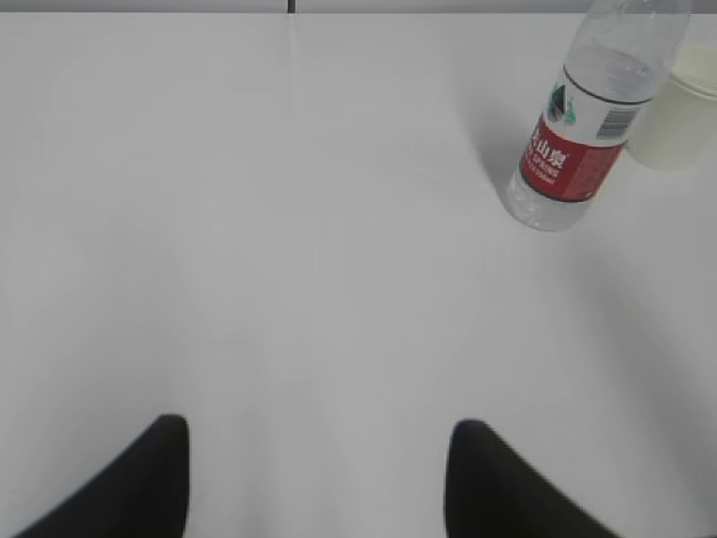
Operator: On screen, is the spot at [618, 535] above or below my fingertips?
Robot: below
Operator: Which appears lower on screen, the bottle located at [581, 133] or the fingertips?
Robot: the fingertips
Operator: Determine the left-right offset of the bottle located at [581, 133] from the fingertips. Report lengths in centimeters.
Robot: right by 17.2 centimeters
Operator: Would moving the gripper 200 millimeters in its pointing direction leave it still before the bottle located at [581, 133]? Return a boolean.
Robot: true
